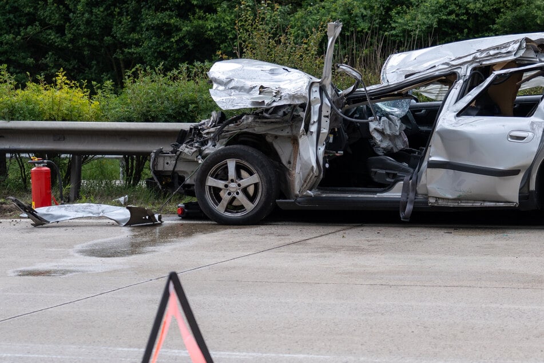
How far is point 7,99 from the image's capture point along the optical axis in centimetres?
1950

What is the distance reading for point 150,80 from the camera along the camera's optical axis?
68.5 ft

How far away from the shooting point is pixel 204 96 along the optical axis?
19.8m

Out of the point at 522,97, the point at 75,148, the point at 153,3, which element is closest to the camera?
the point at 522,97

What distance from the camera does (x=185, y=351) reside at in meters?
7.63

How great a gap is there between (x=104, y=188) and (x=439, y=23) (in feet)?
77.4

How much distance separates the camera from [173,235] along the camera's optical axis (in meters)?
14.4

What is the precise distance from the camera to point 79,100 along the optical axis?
2068 centimetres

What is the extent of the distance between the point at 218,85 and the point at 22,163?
5797 mm

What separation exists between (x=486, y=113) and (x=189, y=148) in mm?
3717

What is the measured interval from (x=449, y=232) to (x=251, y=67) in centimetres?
307

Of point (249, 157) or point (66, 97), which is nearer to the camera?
point (249, 157)

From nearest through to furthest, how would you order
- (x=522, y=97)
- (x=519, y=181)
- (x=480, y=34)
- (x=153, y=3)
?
1. (x=519, y=181)
2. (x=522, y=97)
3. (x=480, y=34)
4. (x=153, y=3)

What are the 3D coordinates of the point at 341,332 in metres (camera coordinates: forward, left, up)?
(8.07, -0.40, -0.88)

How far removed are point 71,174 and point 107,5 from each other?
33.5 metres

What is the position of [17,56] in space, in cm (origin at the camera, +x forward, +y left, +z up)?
(5342, 982, 480)

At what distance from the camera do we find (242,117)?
49.7 ft

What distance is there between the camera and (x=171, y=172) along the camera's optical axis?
16057mm

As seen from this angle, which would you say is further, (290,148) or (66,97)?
(66,97)

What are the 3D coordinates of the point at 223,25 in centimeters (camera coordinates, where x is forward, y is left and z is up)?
(4651, 161, 524)

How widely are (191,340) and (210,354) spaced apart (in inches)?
64.6

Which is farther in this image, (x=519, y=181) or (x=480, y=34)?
(x=480, y=34)

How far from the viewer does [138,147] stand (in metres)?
18.1
